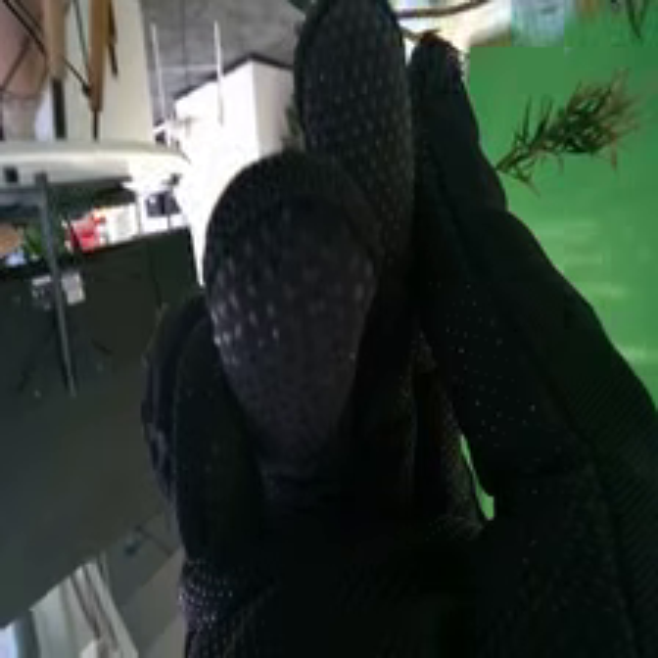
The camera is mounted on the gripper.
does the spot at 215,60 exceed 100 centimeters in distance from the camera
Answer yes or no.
Yes.

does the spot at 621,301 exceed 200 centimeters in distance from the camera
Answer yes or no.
No.

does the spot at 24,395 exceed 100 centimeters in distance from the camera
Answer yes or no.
No.

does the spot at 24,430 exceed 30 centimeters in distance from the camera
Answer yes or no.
Yes.

